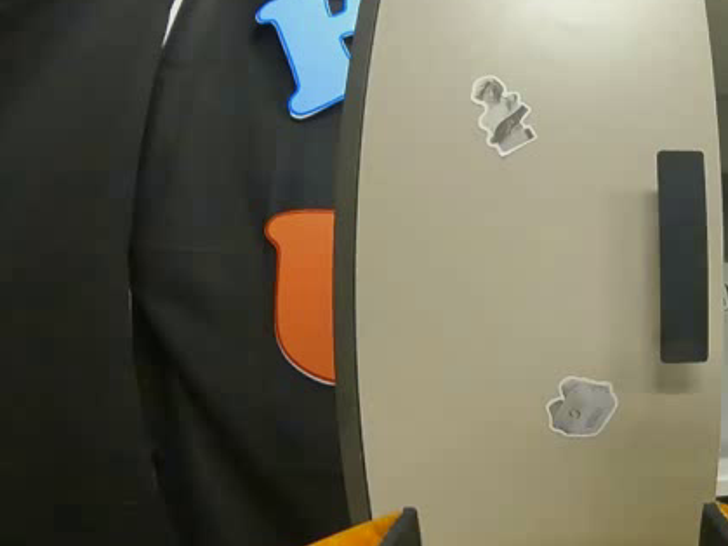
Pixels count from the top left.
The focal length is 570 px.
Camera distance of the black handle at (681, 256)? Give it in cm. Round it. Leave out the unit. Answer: 27
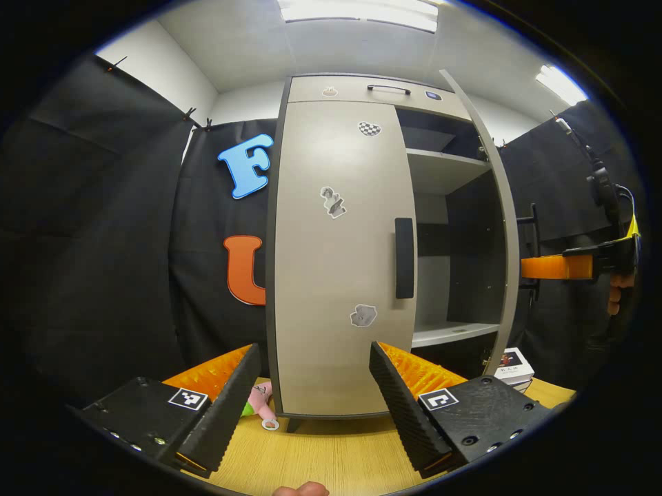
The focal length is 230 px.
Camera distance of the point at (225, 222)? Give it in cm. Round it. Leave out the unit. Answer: 75
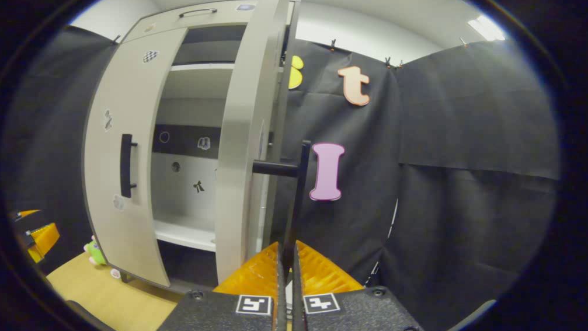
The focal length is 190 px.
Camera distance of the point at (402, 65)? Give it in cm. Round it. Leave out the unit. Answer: 90
